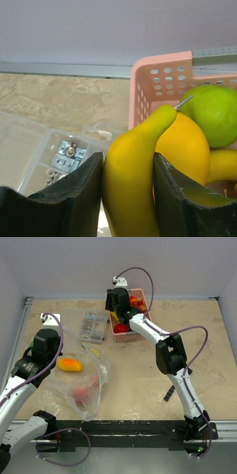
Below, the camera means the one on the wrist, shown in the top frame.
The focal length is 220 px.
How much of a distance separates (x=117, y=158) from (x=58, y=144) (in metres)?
0.21

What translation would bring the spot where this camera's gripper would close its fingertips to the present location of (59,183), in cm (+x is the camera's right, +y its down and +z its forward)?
(-3.1, -0.1, -5.7)

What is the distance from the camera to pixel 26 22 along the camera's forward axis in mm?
316

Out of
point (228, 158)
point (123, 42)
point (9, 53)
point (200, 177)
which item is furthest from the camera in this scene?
point (9, 53)

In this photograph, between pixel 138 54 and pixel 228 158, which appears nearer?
pixel 228 158

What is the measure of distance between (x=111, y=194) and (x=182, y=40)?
227mm

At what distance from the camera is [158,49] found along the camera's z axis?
0.30 metres

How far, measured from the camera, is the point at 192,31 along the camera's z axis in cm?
25.5

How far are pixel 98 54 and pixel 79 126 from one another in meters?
0.12

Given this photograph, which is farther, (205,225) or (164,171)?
(164,171)

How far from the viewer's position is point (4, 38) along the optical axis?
1.204 ft

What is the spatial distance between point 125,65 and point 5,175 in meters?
0.24

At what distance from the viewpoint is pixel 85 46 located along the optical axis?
0.33 m

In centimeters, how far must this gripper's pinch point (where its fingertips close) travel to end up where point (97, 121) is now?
17.2

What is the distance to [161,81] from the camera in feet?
0.83

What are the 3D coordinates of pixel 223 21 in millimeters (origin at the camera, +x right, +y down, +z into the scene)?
(116, -108, 231)

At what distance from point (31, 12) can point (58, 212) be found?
0.31m

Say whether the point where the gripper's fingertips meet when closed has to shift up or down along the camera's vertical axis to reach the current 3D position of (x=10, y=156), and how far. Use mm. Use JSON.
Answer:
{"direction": "down", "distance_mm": 30}

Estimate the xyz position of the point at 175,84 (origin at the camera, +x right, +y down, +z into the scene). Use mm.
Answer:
(69, -41, 256)

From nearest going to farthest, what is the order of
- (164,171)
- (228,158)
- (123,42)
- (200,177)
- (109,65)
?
1. (164,171)
2. (200,177)
3. (228,158)
4. (123,42)
5. (109,65)

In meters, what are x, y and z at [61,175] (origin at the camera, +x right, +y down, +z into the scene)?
(-0.076, 0.076, 0.292)

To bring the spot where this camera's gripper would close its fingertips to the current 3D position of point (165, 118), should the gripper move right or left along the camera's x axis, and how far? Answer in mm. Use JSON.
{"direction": "right", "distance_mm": 23}

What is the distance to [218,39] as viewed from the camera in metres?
0.26

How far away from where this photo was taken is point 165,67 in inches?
9.14

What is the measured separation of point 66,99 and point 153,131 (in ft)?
0.80

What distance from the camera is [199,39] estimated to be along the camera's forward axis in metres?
0.26

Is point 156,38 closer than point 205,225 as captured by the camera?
No
